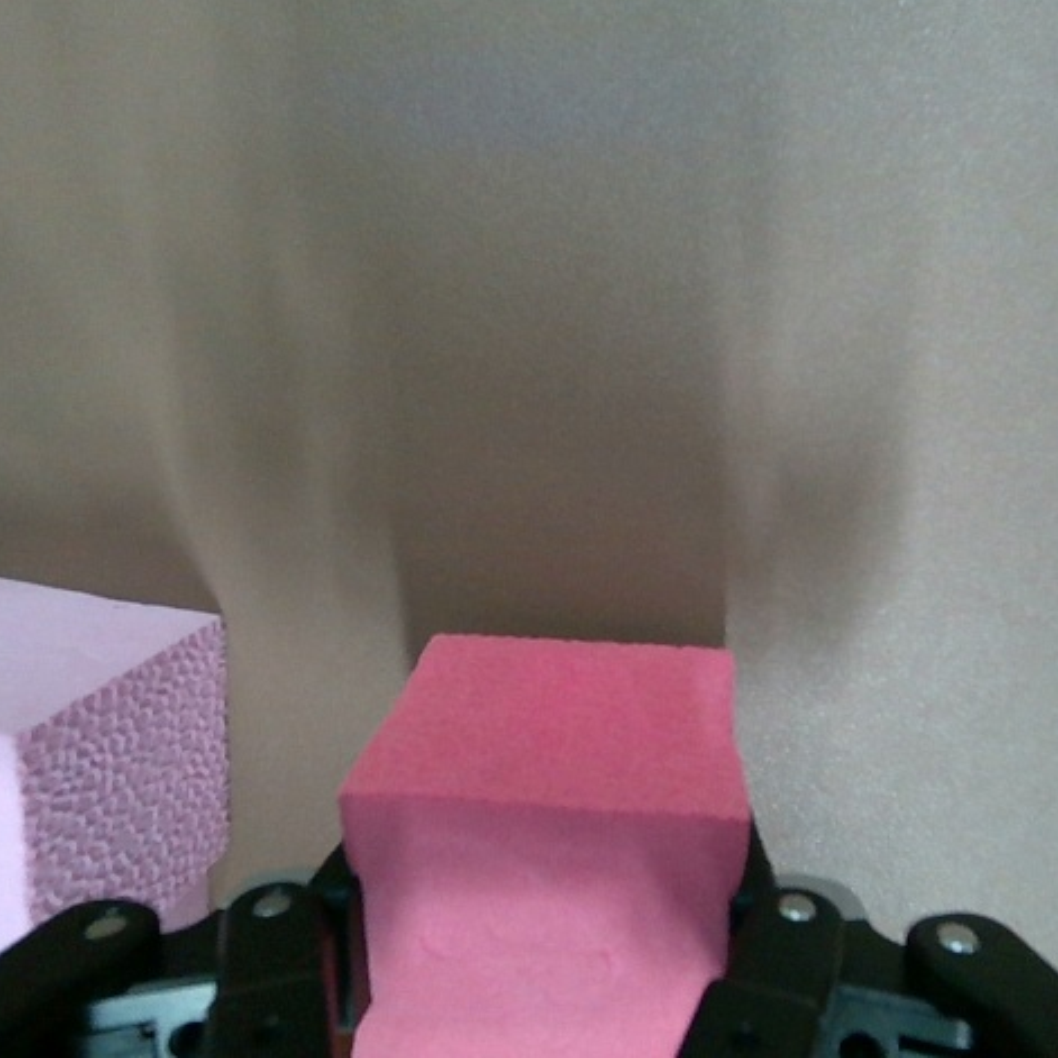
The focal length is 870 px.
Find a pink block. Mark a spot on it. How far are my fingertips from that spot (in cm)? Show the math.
Where the fingertips would meet: at (563, 857), depth: about 16.4 cm
Pink block: at (549, 812), depth: about 12.2 cm
Ahead = object depth - fingertip depth = 12.2 - 16.4 = -4.2 cm
Right of the fingertips: about 0.1 cm
Down from the fingertips: about -2.2 cm
Total distance = sqrt(ahead^2 + right^2 + down^2) = sqrt((-4.2)^2 + 0.1^2 + (-2.2)^2) = 4.7 cm
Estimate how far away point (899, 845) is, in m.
0.183
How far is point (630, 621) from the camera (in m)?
0.180
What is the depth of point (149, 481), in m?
0.188
